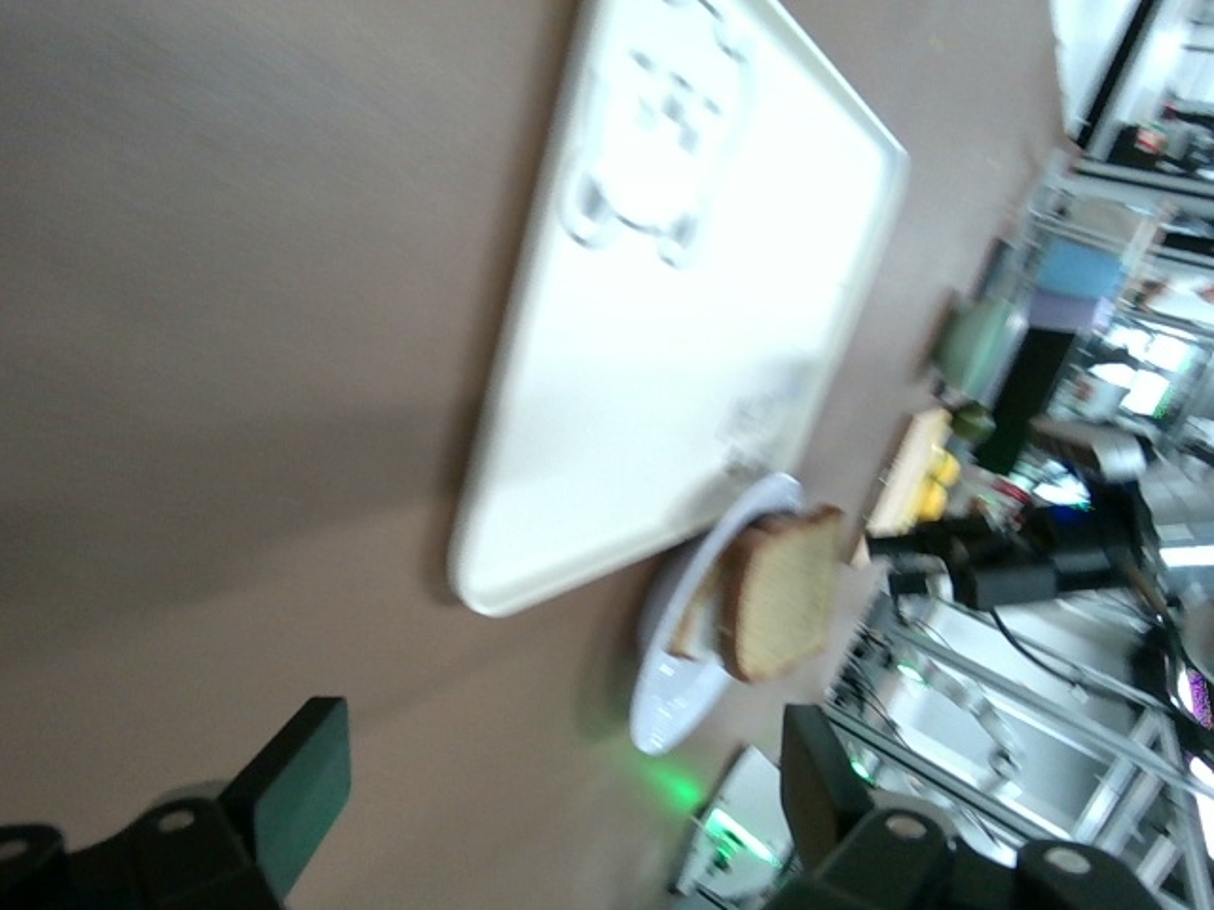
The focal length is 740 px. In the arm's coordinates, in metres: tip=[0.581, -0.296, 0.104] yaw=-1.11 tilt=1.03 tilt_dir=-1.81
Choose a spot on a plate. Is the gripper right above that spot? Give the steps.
Plate: at (676, 691)
Where the gripper would land: (281, 533)
Offset right in the image ≈ 0.214 m
Offset up in the image ≈ -0.322 m
Image right, in the arm's axes = (cos(yaw), sin(yaw)) = (cos(-1.11), sin(-1.11)) = (0.445, -0.896)
Image up, in the arm's axes = (-sin(yaw), cos(yaw)) = (0.896, 0.445)
Move = offset right × image right + offset up × image up = 0.214 × (0.445, -0.896) + (-0.322) × (0.896, 0.445) = (-0.193, -0.335) m
New position = tip + move = (0.581, -0.296) + (-0.193, -0.335) = (0.388, -0.631) m
Distance to move = √((-0.193)² + (-0.335)²) = 0.387 m
Lined up (within 0.02 m)? 0.387 ≥ 0.02, so no
